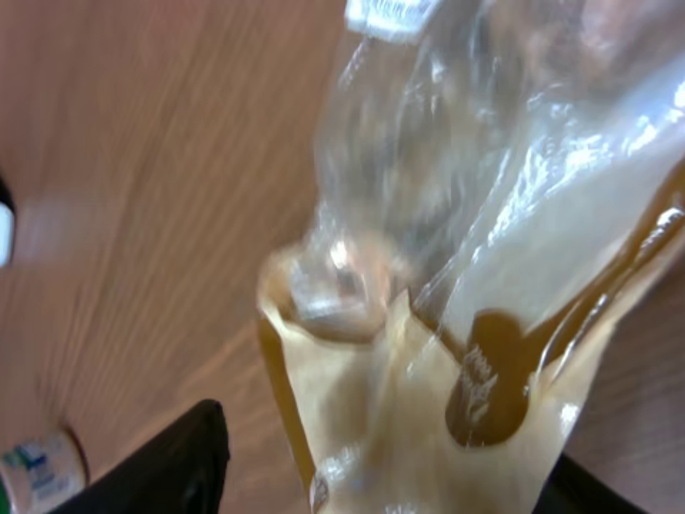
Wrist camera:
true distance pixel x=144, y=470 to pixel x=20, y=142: 42 cm
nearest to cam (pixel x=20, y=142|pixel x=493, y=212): pixel x=493, y=212
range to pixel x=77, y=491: 43 cm
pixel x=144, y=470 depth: 6 cm
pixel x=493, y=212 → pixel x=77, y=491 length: 47 cm
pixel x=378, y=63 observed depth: 16 cm
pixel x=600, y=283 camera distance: 13 cm
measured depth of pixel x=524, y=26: 13 cm
